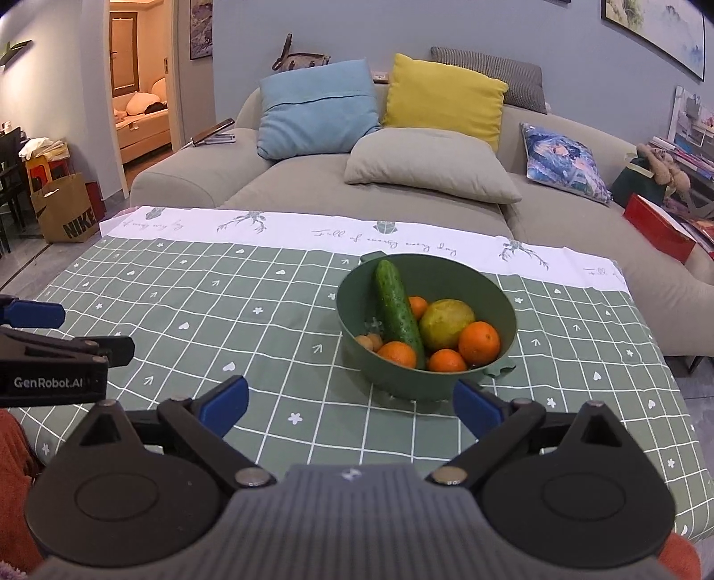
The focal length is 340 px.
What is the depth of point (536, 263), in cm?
58.2
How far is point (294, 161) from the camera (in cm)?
100.3
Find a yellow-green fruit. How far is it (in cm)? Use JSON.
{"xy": [446, 324], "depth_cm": 36.2}
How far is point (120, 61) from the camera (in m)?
2.95
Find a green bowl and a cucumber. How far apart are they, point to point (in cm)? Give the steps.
Green bowl: pixel (500, 308), depth ~ 36.3 cm
Cucumber: pixel (397, 308), depth ~ 37.2 cm
Offset in the image plane ~ 12.1 cm
Depth offset = 37.2 - 36.3 = 0.9 cm
Total distance = sqrt(offset in the image plane**2 + depth offset**2) = sqrt(12.1**2 + 0.9**2) = 12.1 cm
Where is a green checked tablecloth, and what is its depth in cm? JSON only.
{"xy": [250, 330], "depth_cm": 41.7}
